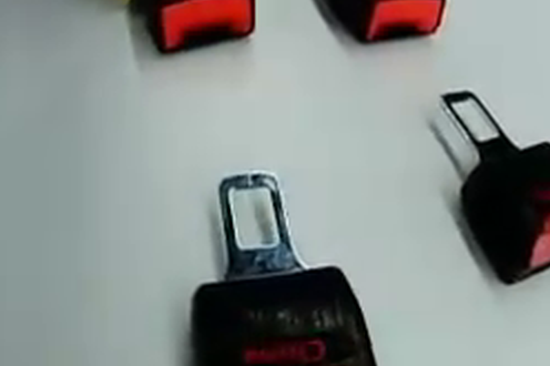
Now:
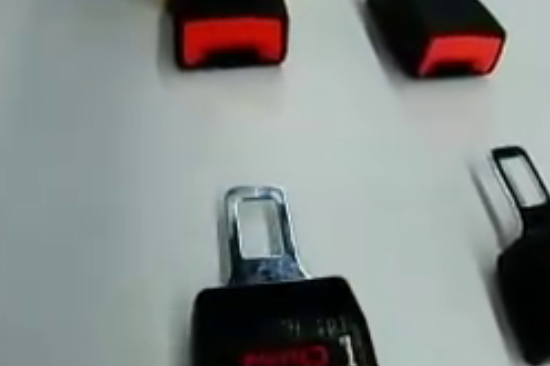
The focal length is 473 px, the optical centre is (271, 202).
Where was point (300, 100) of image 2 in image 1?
[265, 74]
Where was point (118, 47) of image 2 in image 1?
[87, 43]
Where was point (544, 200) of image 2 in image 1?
[497, 135]
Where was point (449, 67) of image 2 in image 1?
[394, 29]
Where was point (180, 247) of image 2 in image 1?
[165, 209]
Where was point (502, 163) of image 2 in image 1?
[454, 106]
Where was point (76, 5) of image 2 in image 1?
[42, 11]
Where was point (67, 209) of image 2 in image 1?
[55, 189]
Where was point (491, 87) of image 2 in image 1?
[437, 46]
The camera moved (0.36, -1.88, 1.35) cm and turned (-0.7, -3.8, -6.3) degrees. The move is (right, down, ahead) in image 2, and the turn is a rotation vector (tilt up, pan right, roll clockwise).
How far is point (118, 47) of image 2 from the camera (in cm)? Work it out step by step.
In image 1: (87, 43)
Lens distortion: too large to triangulate
Depth ≈ 21.7 cm
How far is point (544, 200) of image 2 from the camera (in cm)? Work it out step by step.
In image 1: (497, 135)
Lens distortion: too large to triangulate
Depth ≈ 18.1 cm
